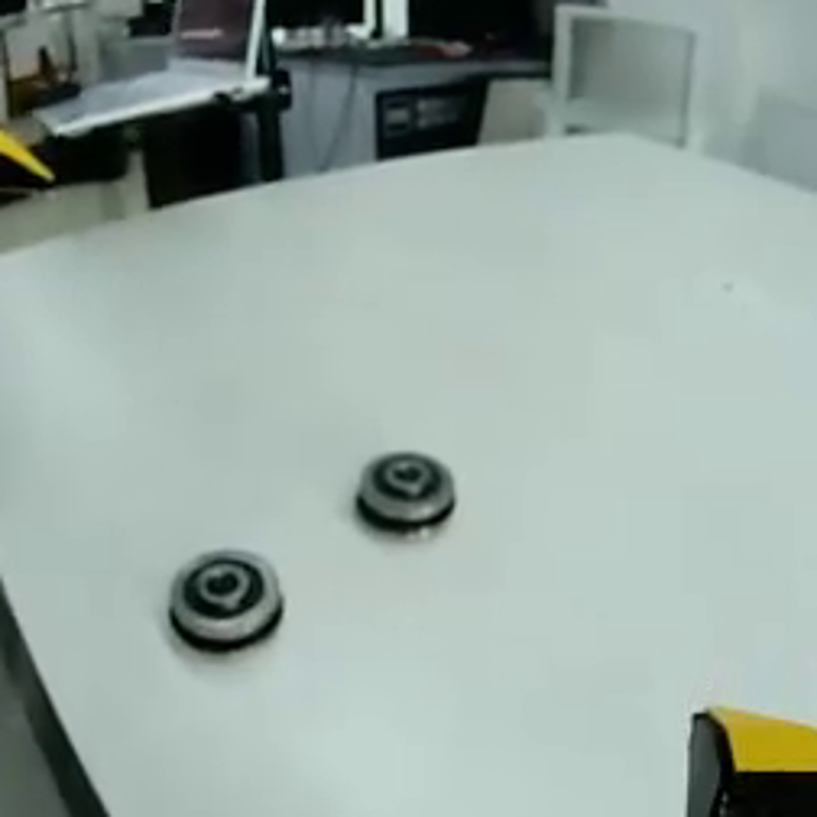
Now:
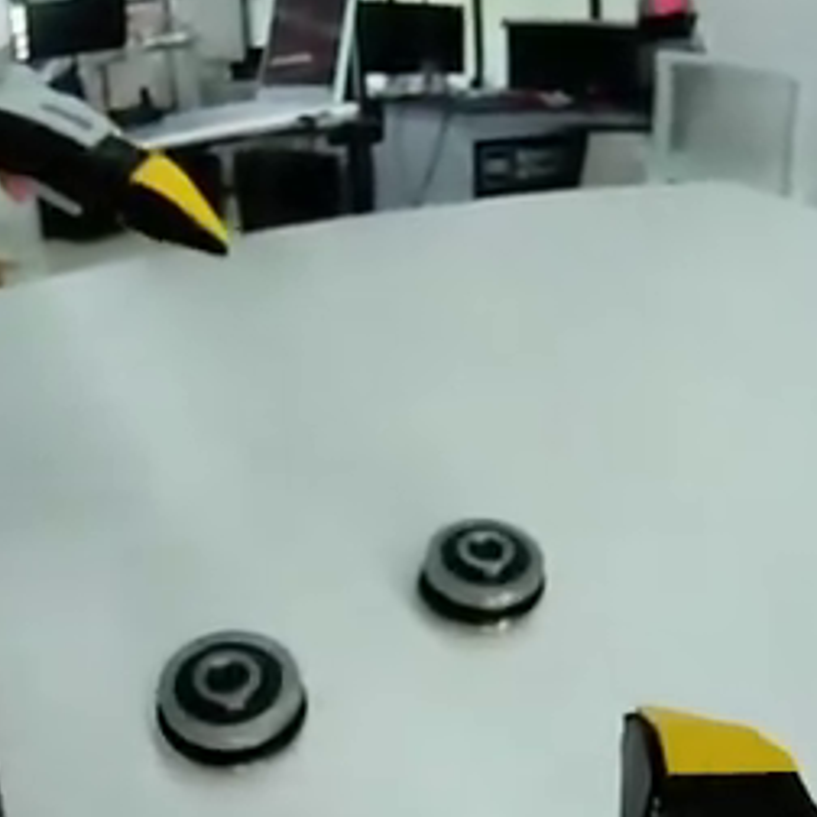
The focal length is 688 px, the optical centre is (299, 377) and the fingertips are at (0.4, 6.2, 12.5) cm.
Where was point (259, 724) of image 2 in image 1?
[249, 618]
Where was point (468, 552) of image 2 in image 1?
[394, 478]
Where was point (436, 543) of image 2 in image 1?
[368, 472]
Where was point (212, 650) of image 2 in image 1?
[210, 564]
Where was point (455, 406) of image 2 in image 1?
[373, 358]
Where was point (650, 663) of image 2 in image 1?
[568, 579]
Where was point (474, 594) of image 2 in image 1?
[401, 510]
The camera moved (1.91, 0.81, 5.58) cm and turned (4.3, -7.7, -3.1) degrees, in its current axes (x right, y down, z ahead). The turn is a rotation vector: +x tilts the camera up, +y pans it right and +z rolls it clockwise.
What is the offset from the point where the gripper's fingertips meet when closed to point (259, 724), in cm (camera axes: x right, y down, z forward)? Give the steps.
Match in image 1: (249, 618)
Lens distortion: noticeable, but triangulation still works here
Without the rotation = (249, 618) rotated by (-4.3, 7.7, 3.1) degrees = (327, 676)
Shift in x = 327 - 259 = 68 px
Pixels from centre = 327 - 299 = 28 px
Depth = (focal length * move right - pixels from centre * move ahead) / shift = (688 * 1.91 - 28 * 5.58) / 68 = (1314.08 - 156.24) / 68 = 1157.84 / 68 = 17.0 cm
Right of the camera: about -1.1 cm
Down from the camera: about 9.5 cm
Offset = (right, down, depth) - fingertips = (-1.1, 9.5, 17.0) - (0.4, 6.2, 12.5) = (-1.5, 3.3, 4.5) cm
Between the fingers? no
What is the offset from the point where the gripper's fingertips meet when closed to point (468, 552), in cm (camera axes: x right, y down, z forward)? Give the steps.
Match in image 1: (394, 478)
Lens distortion: too large to triangulate
Depth: about 22.3 cm
Right of the camera: about 5.7 cm
Down from the camera: about 5.9 cm
Offset = (right, down, depth) - fingertips = (5.7, 5.9, 22.3) - (0.4, 6.2, 12.5) = (5.3, -0.3, 9.8) cm
Between the fingers? no
